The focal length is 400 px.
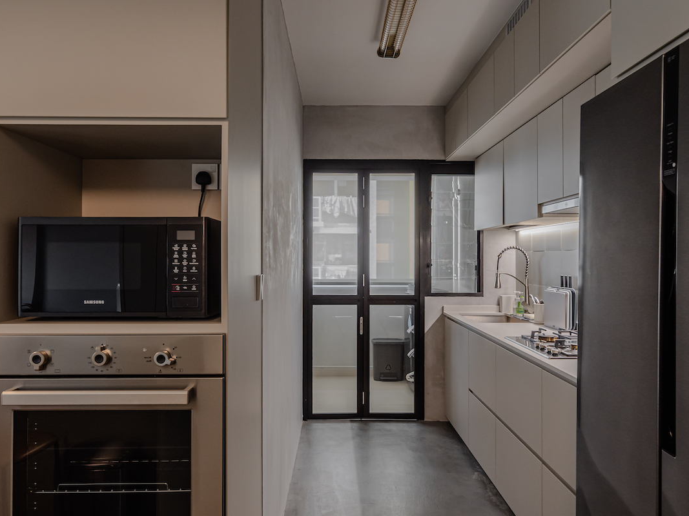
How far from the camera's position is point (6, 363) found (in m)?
1.06

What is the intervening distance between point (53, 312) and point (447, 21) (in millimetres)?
2242

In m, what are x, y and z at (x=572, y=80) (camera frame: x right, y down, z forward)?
(1.04, -0.81, 1.82)

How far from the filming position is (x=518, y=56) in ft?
6.47

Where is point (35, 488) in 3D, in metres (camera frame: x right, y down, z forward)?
(-0.83, 0.62, 1.09)

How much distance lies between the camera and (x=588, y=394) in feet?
3.93

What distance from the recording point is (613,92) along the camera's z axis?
3.59 feet

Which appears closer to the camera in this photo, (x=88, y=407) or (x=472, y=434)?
(x=88, y=407)

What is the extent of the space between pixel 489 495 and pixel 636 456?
1608 millimetres

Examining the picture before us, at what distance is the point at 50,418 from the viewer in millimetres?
1076

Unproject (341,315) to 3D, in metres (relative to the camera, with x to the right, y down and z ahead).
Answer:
(-0.02, 0.50, 3.48)

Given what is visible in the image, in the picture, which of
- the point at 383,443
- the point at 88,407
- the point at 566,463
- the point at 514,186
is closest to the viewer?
the point at 88,407

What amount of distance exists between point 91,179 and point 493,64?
2138 mm

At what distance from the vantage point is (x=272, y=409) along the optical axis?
1.84m

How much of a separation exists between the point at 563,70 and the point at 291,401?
91.9 inches

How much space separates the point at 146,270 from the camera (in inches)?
44.4

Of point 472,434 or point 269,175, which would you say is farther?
point 472,434

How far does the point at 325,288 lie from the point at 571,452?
7.37 feet

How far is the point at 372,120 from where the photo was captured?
342cm

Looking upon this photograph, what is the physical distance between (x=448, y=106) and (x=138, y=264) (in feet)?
9.62

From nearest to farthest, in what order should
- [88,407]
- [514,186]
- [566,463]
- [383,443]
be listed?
[88,407] < [566,463] < [514,186] < [383,443]

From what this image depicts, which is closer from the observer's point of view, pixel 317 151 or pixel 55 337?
pixel 55 337

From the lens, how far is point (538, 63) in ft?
5.76
